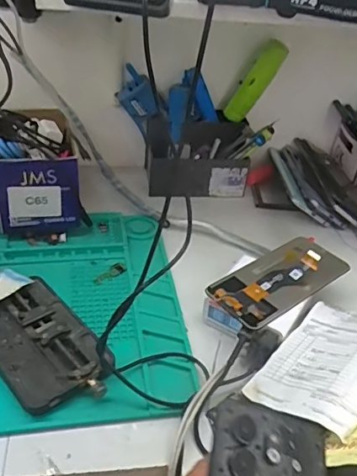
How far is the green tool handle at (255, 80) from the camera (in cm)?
68.2
